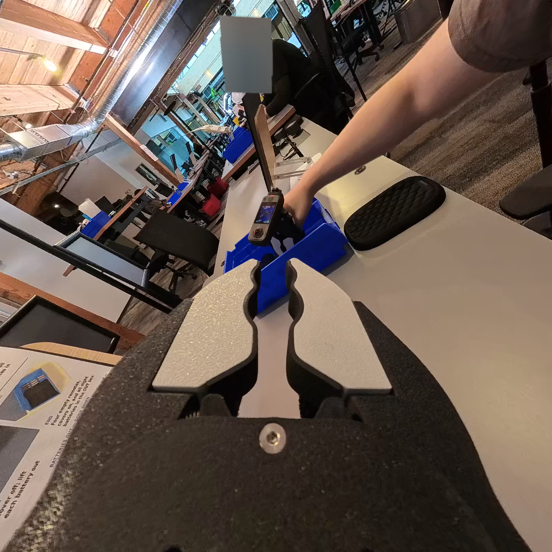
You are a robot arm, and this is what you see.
Estimate depth: the table near 433,328.
(A) 20.7 cm (B) 14.1 cm (C) 30.4 cm (D) 9.6 cm
=> (C)
Find the real distance, not the image one, between the table near 433,328 and the bin near 313,252.
(A) 13.0 cm (B) 24.5 cm
=> (B)
distance camera the bin near 313,252
(A) 88.2 cm (B) 47.6 cm
=> (B)
Give the depth of the printed sheet near 32,418 relative to the camera.
(A) 135.8 cm (B) 30.9 cm (C) 64.8 cm
=> (B)
Compute the depth of pixel 310,510 in camera coordinates.
(A) 9.7 cm (B) 6.2 cm (C) 4.0 cm
=> (C)
which of pixel 447,262 and pixel 266,324 does the camera see from farther away
(A) pixel 266,324 (B) pixel 447,262
=> (A)
Report the depth value at pixel 356,29.
(A) 218.1 cm (B) 355.7 cm
=> (B)
Guess how far pixel 505,344 is from the lens.
(A) 42.7 cm (B) 24.9 cm
=> (B)
